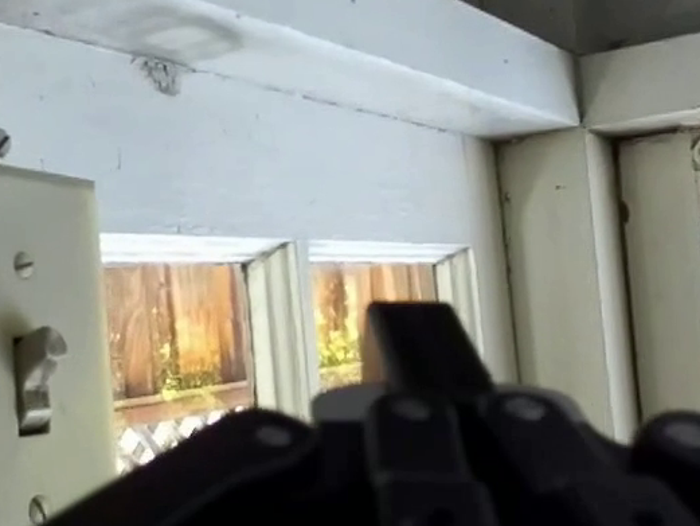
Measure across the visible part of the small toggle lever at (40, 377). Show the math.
Actual size ~ 2.7 cm
Edge pixels: (40, 327), (40, 433)
Size in the image = 433 - 327 = 106 px
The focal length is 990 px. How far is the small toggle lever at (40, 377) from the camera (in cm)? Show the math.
Distance from the camera = focal length * actual size / size in the image = 990 * 2.7 / 106 = 25.2 cm
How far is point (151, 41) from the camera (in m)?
0.35
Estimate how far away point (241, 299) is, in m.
0.44
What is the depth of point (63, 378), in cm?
25.1
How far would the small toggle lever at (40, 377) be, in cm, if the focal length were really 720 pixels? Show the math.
Distance from the camera = focal length * actual size / size in the image = 720 * 2.7 / 106 = 18.3 cm
